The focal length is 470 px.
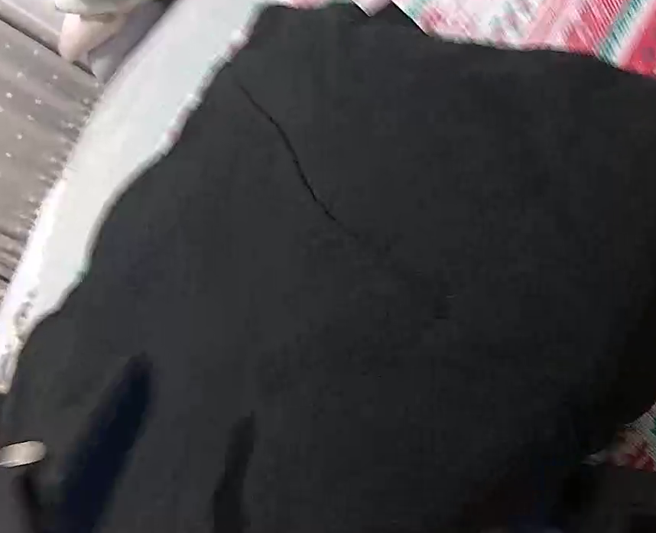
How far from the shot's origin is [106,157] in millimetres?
698

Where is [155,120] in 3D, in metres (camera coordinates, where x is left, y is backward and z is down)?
(0.216, -0.538, -0.181)

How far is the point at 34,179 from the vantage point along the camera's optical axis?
2088 millimetres

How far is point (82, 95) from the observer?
2.309m

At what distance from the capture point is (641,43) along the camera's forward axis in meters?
0.132

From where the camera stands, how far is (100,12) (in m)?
1.178

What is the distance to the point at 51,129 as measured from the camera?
2.163 m

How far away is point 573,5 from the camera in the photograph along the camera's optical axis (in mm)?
156

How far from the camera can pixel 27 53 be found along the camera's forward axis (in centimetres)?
205.3

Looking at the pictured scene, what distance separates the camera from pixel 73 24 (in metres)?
1.299
